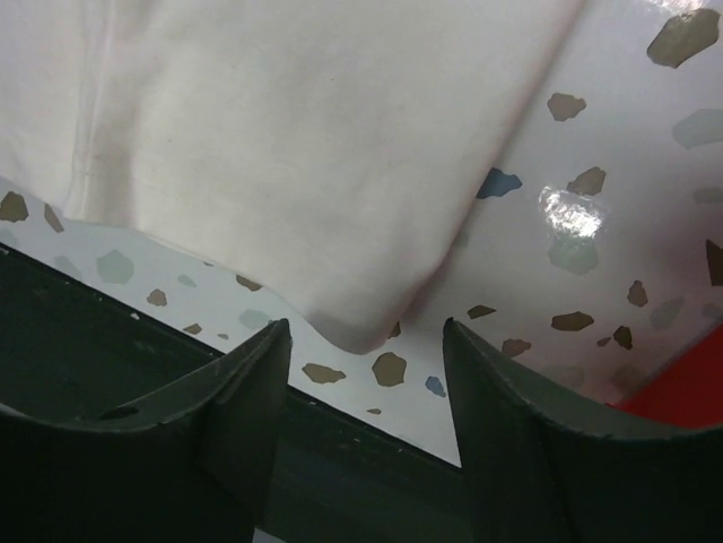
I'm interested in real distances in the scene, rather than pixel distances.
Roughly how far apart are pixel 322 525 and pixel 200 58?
0.23 m

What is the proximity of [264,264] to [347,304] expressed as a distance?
1.43 inches

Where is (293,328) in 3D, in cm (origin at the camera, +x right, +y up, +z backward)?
(-3.3, -2.1, -18.9)

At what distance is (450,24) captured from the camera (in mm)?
123

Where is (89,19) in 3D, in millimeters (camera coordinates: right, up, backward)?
(-92, 85, -144)

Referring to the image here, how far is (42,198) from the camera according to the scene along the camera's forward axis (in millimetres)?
184

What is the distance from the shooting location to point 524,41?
12.1 centimetres

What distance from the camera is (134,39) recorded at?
0.14 m

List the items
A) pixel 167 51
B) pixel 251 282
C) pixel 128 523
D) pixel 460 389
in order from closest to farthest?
pixel 128 523 → pixel 460 389 → pixel 167 51 → pixel 251 282

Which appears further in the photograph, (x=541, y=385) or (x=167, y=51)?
(x=167, y=51)

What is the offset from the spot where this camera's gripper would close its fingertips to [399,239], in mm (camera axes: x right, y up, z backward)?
(12, 32, -9)

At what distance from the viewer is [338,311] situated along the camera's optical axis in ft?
0.59

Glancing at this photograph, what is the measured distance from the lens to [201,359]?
207mm

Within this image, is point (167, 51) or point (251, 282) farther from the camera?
point (251, 282)

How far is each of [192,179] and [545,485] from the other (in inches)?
5.97

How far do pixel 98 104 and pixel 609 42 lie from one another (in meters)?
0.17

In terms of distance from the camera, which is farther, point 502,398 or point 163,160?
point 163,160

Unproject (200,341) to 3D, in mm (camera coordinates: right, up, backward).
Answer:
(-78, -29, -205)

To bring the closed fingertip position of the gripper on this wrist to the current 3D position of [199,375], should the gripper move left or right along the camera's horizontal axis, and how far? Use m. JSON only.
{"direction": "left", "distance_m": 0.036}

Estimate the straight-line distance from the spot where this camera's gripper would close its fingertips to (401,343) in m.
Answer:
0.04

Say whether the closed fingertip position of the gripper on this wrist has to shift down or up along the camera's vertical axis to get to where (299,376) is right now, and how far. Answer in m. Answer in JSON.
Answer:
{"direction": "down", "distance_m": 0.026}

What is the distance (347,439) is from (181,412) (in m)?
0.15

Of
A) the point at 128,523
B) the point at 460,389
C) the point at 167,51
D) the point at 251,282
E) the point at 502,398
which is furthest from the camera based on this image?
the point at 251,282

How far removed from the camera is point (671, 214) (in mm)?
135

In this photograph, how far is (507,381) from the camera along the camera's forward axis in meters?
0.09

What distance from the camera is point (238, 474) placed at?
3.56 inches

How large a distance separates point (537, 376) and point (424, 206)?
73 mm
